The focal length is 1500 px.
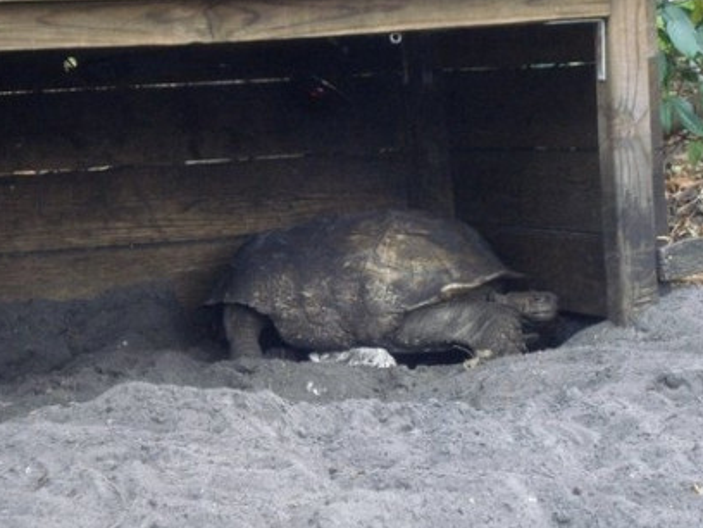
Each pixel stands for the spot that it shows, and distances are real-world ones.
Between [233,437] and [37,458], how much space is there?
0.56 metres

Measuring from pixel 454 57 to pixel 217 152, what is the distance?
3.74 feet

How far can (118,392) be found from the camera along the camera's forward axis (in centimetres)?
463

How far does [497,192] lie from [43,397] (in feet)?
7.41

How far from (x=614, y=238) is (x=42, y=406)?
7.15 feet

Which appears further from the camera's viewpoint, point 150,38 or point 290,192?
point 290,192

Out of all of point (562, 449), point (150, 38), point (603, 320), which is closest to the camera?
point (562, 449)

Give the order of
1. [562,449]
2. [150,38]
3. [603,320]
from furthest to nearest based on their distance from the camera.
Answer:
[603,320] → [150,38] → [562,449]

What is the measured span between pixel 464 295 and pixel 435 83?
1.13 meters

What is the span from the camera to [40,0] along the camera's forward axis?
466 cm

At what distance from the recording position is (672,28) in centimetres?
626

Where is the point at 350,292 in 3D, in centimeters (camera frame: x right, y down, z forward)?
(0, 11, 602)

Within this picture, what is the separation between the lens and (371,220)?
626cm

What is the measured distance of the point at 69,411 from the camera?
4.54 m

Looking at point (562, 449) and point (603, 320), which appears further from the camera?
point (603, 320)

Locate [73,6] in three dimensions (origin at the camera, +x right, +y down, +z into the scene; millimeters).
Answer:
(-879, -814, 4739)

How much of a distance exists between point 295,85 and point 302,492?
326cm

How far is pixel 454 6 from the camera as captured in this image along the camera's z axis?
17.1ft

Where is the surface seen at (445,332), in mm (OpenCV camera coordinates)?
(380, 275, 6077)

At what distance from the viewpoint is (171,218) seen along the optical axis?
665 cm

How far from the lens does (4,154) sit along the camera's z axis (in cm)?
642

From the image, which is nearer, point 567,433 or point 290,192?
point 567,433

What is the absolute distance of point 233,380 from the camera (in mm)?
5391
